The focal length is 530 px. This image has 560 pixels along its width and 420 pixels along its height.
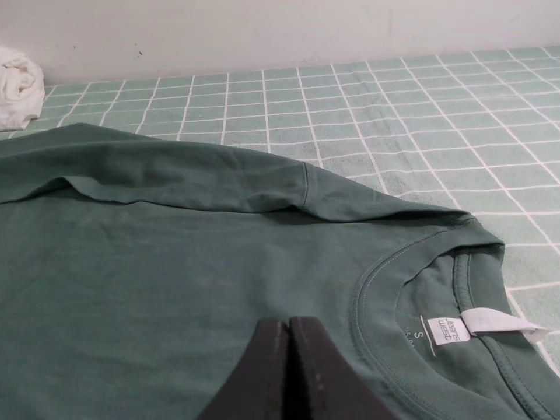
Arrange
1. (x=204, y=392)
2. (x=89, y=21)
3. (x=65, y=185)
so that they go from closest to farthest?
1. (x=204, y=392)
2. (x=65, y=185)
3. (x=89, y=21)

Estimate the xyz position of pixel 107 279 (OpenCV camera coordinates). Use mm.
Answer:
(-123, 49, 375)

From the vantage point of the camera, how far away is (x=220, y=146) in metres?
0.499

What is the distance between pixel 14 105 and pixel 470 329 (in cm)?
57.0

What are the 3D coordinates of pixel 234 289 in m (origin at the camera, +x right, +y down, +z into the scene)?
(-0.031, 0.054, 0.358)

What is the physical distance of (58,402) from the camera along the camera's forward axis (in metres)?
0.288

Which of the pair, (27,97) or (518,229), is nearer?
(518,229)

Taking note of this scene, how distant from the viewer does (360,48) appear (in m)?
0.744

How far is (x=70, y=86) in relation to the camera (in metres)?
0.741

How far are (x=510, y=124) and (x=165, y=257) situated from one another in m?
0.381

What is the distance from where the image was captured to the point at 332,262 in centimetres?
37.6

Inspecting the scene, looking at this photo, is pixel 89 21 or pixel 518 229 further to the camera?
pixel 89 21

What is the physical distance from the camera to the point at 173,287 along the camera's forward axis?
0.364 metres

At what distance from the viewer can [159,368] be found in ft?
0.998

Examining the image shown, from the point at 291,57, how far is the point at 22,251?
1.546ft

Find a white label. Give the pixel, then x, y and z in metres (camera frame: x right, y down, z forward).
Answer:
[493,321], at (0.123, 0.065, 0.308)

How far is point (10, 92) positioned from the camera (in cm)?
65.2

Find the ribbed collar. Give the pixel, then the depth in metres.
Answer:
[382,326], 0.319 metres

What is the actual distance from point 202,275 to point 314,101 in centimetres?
33.4
